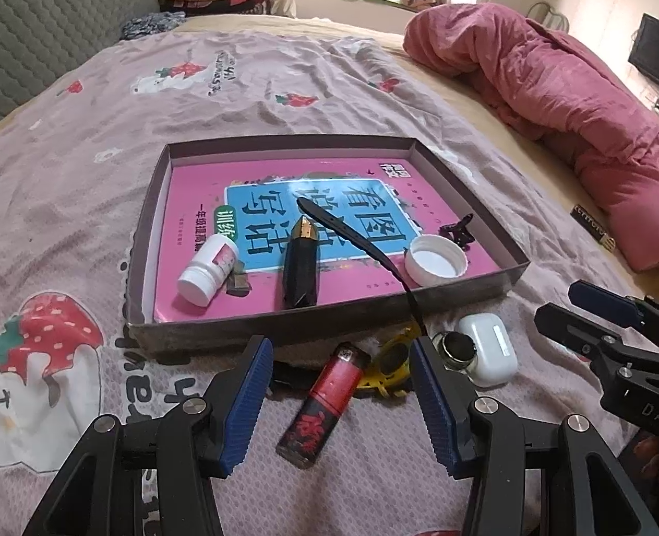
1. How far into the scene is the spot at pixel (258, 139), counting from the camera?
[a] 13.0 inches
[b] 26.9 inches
[a]
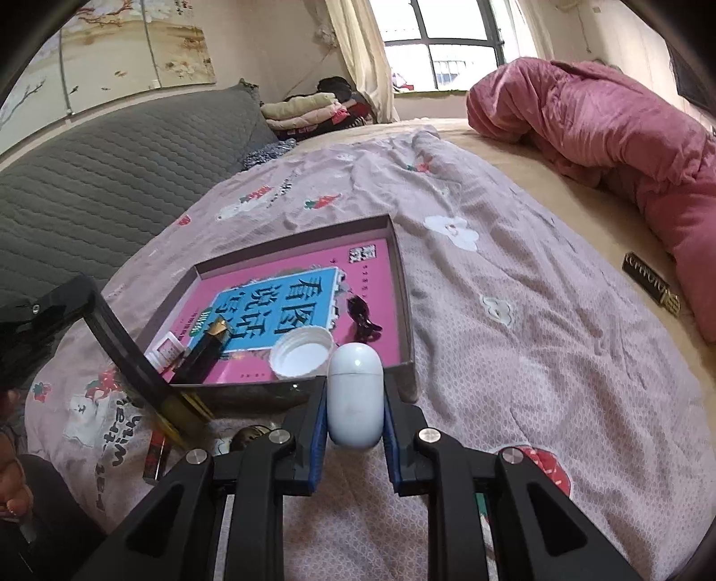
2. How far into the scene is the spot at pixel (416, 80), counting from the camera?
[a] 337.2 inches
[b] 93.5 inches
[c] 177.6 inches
[b]
